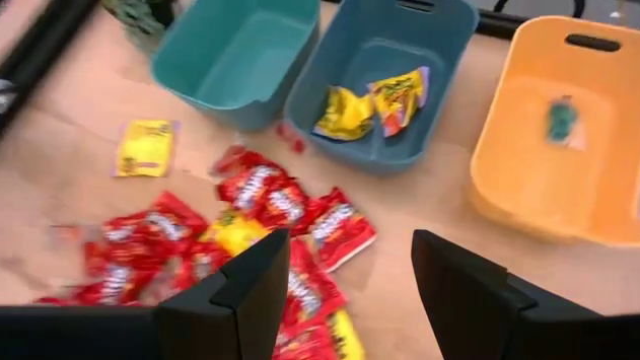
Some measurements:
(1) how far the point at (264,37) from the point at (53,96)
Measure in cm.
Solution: 33.3 centimeters.
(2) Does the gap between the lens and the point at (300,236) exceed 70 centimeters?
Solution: No.
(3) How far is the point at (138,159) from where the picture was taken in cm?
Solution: 42.2 centimeters.
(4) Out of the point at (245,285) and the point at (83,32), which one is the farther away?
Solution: The point at (83,32).
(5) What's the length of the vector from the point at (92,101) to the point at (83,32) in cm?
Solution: 14.3 centimeters.
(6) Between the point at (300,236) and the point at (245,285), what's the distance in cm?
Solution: 28.3 centimeters.
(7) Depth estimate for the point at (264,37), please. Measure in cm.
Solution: 46.4 centimeters.
